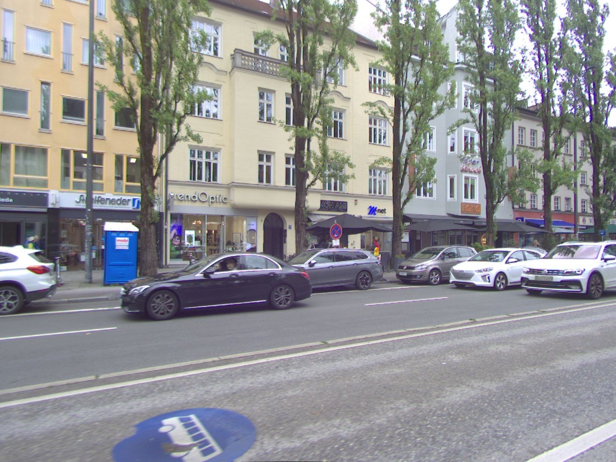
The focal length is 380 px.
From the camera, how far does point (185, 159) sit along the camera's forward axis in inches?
868

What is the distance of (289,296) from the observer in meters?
9.46

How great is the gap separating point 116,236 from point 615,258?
54.2 ft

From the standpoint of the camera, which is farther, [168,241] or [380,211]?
[380,211]

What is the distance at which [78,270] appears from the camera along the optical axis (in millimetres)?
17057

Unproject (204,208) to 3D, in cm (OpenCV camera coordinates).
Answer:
(-619, -132, 2242)

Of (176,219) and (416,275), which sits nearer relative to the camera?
(416,275)

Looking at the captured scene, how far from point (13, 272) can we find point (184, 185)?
13.5 meters

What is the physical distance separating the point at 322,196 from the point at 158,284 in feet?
63.4

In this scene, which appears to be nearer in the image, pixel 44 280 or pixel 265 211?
pixel 44 280

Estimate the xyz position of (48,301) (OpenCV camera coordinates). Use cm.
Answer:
(-727, 189, 1031)

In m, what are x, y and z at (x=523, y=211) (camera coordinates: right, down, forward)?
(20.95, -1.80, 37.87)

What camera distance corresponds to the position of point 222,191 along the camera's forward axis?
2298cm

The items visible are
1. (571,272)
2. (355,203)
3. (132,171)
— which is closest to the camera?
(571,272)

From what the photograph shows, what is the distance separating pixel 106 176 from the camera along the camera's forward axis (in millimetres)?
19876

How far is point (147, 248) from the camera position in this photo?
50.1 ft

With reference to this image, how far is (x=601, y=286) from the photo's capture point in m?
11.4

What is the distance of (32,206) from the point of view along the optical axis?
1819 centimetres

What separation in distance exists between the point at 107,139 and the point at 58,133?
226 cm

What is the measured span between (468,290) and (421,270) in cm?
295

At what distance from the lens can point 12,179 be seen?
711 inches

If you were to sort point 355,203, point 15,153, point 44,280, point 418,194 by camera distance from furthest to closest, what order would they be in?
point 418,194 > point 355,203 > point 15,153 > point 44,280

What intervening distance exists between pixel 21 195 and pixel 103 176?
12.3ft
